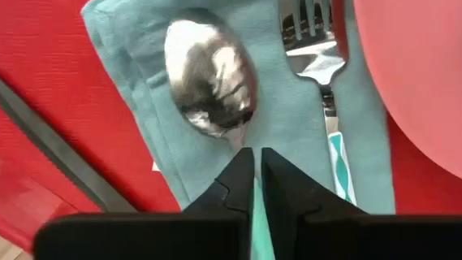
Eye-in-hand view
The estimated length of the spoon is 2.3 in.
The physical width of the spoon comes out to 1.5 in.
Measured from the camera, the spoon is 4.6 in away.
The image puts the fork at a depth of 4.5 in.
The Euclidean distance from the knife at (40, 137) to the fork at (311, 16) measures 5.8 in.
